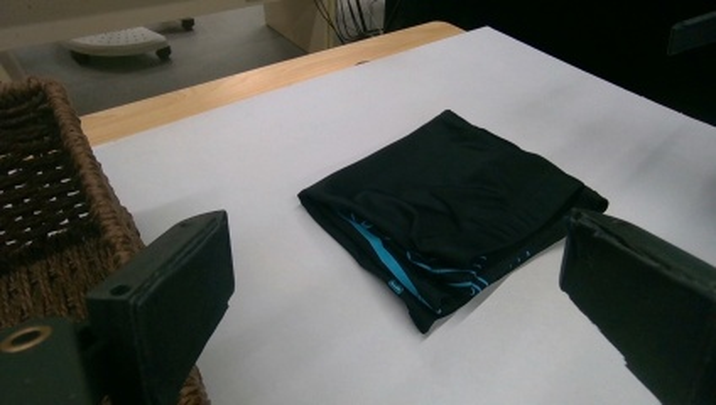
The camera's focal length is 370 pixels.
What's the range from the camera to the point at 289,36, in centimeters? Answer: 190.5 centimeters.
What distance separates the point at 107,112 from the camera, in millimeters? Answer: Maybe 422 millimeters.
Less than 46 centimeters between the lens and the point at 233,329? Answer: yes
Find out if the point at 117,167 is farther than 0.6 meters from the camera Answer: no
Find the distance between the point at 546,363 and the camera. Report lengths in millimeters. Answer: I'd say 238 millimeters.
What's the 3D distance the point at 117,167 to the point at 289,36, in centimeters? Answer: Just about 178.5 centimeters.
